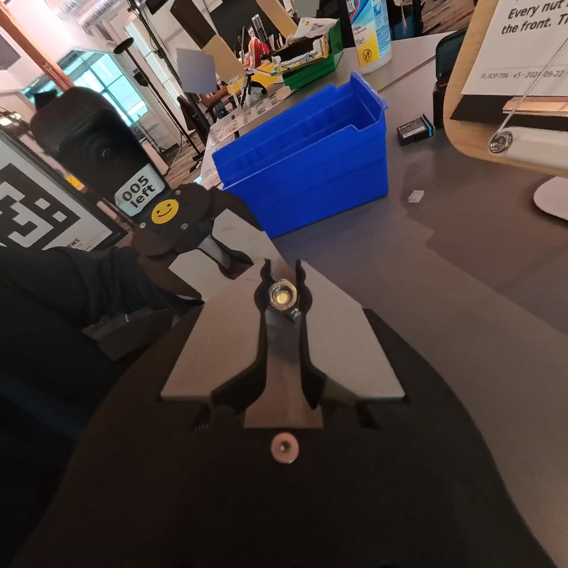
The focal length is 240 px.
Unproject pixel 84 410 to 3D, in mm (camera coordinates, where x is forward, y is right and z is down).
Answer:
(299, -250, 159)

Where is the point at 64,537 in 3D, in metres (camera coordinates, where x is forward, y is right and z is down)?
(0.040, -0.037, 0.043)

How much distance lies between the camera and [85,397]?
1.008 feet

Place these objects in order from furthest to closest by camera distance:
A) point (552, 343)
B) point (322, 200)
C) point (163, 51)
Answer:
point (163, 51), point (322, 200), point (552, 343)

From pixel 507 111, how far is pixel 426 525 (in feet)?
0.729

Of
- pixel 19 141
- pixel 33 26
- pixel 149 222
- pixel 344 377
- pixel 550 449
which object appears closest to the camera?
pixel 344 377

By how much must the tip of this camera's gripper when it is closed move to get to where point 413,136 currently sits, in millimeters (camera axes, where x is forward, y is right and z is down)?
(201, 193, -205)

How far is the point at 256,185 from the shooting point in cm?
29.3

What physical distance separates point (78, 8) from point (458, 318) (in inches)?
276.78

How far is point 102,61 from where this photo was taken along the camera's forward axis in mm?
4699

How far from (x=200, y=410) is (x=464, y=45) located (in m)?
0.280

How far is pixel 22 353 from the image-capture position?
26.9cm

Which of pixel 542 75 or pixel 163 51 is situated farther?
pixel 163 51

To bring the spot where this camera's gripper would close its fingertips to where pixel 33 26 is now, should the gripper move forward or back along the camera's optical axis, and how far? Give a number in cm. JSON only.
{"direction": "forward", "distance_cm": 343.4}

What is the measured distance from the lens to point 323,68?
2.913ft

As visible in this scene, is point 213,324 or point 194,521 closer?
point 194,521

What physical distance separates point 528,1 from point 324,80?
958 mm

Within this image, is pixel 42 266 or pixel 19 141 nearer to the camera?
pixel 42 266

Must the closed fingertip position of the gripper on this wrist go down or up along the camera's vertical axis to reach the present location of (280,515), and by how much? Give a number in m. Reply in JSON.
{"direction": "down", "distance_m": 0.054}

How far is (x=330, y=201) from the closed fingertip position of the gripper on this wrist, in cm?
19.9

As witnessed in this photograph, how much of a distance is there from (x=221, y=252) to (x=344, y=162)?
178 millimetres

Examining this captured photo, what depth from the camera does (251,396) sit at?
2.83 inches

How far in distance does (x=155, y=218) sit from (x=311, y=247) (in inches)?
7.35

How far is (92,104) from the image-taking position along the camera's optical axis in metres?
0.131

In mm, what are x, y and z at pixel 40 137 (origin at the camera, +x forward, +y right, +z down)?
(126, -128, -78)

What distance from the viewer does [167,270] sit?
17.6 cm

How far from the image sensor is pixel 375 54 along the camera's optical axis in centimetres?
62.8
